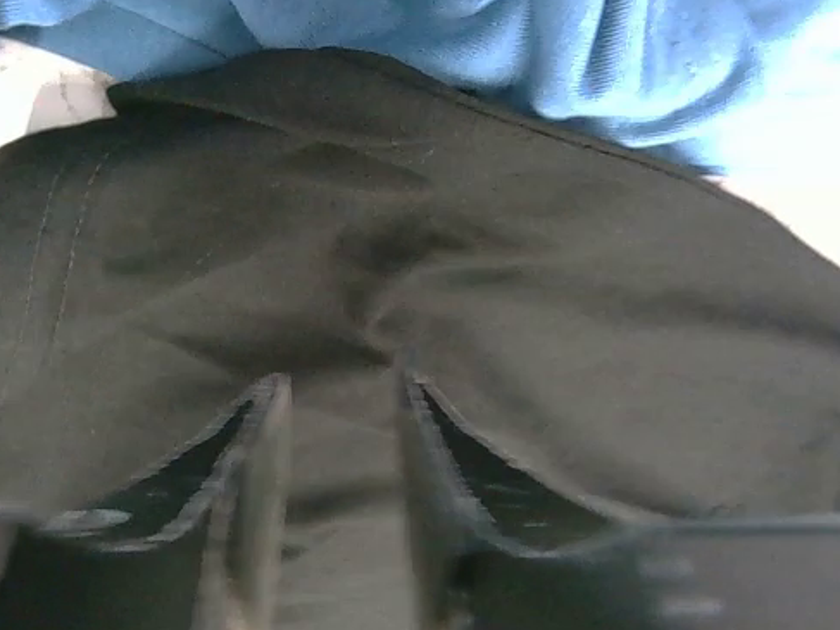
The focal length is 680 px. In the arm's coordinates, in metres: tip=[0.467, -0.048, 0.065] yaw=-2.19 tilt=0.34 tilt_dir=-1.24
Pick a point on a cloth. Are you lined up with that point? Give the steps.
Cloth: pixel (319, 216)
Spot straight below the gripper: (305, 271)
Error right in the image: about 0.004 m
Error up in the image: about 0.020 m
Image right, in the arm's axes = (cos(yaw), sin(yaw)) = (cos(-2.19), sin(-2.19)) = (-0.580, -0.814)
Image up, in the arm's axes = (-sin(yaw), cos(yaw)) = (0.814, -0.580)
Move = error right * image right + error up * image up = 0.004 * (-0.580, -0.814) + 0.020 * (0.814, -0.580) = (0.014, -0.015) m
Target = tip + move = (0.467, -0.048) + (0.014, -0.015) = (0.481, -0.063) m
Distance to move = sqrt(0.014^2 + (-0.015)^2) = 0.021 m
Lined up (within 0.02 m)? 0.021 >= 0.02, so no
